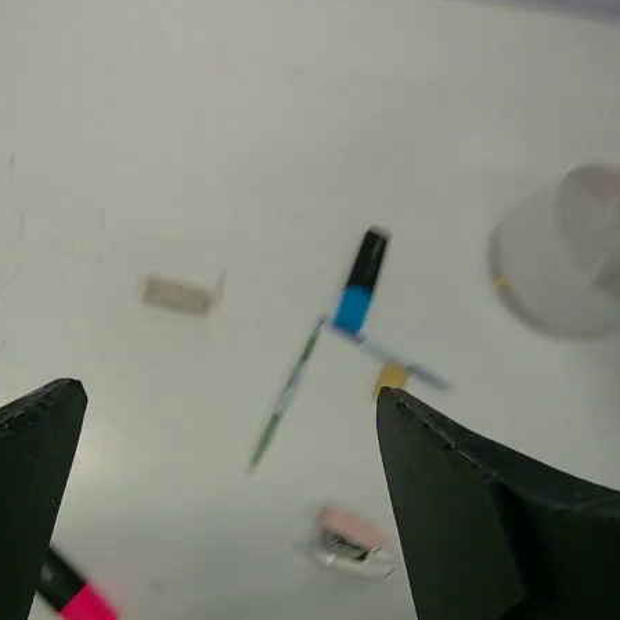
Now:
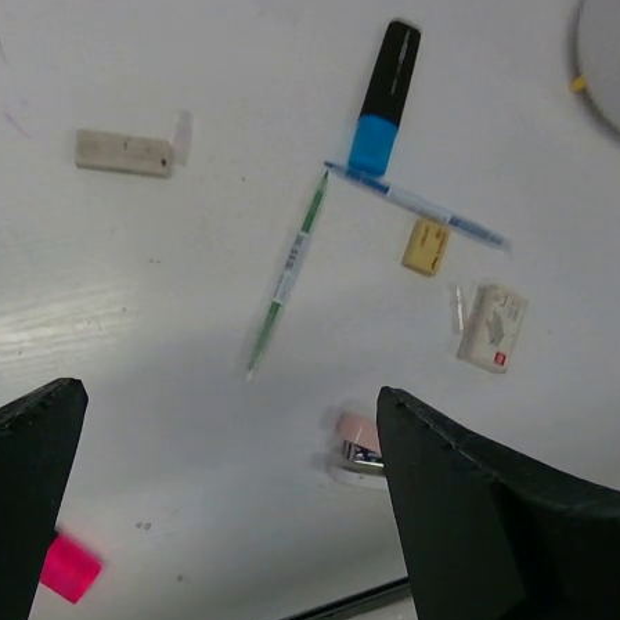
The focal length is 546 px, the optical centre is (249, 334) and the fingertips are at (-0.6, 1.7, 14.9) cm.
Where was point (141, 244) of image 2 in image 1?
[181, 361]
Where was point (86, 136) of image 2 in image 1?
[152, 281]
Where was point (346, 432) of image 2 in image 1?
[325, 523]
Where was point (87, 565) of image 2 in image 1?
[106, 614]
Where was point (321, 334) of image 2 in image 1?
[308, 443]
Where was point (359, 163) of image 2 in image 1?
[343, 320]
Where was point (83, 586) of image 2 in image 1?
out of view
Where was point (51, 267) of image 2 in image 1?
[113, 371]
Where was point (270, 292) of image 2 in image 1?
[271, 408]
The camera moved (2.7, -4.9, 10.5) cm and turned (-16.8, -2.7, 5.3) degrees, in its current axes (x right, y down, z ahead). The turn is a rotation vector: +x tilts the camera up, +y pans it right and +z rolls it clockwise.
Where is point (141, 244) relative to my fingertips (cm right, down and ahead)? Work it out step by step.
Same point in image 1: (181, 361)
Lens distortion: small
Without the rotation = (181, 361) rotated by (16.8, 2.7, -5.3) degrees = (201, 204)
Disparity in x = 201 - 141 = 60 px
Pixels from centre = 201 - 249 = -48 px
Depth = (focal length * move right - pixels from centre * move ahead) / disparity = (546 * 2.7 - (-48) * 10.5) / 60 = (1474.2 - (-504)) / 60 = 1978.2 / 60 = 33.0 cm
Right of the camera = (x - centre x) * depth / focal length = (141 - 249) * 33.0 / 546 = -6.5 cm
Down from the camera = (y - centre y) * depth / focal length = (244 - 334) * 33.0 / 546 = -5.4 cm
Offset = (right, down, depth) - fingertips = (-6.5, -5.4, 33.0) - (-0.6, 1.7, 14.9) = (-5.9, -7.1, 18.1) cm
Between the fingers? no
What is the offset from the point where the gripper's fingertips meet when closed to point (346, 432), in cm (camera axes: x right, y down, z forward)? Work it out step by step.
Same point in image 1: (325, 523)
Lens distortion: small
Without the rotation = (325, 523) rotated by (16.8, 2.7, -5.3) degrees = (356, 348)
Disparity in y = 348 - 432 = -84 px
Pixels from centre = 348 - 334 = 14 px
Depth = (focal length * move down - pixels from centre * move ahead) / disparity = (546 * (-4.9) - 14 * 10.5) / (-84) = (-2675.4 - 147) / (-84) = -2822.4 / (-84) = 33.6 cm
Right of the camera = (x - centre x) * depth / focal length = (346 - 249) * 33.6 / 546 = 6.0 cm
Down from the camera = (y - centre y) * depth / focal length = (432 - 334) * 33.6 / 546 = 6.0 cm
Offset = (right, down, depth) - fingertips = (6.0, 6.0, 33.6) - (-0.6, 1.7, 14.9) = (6.6, 4.3, 18.7) cm
Between the fingers? no
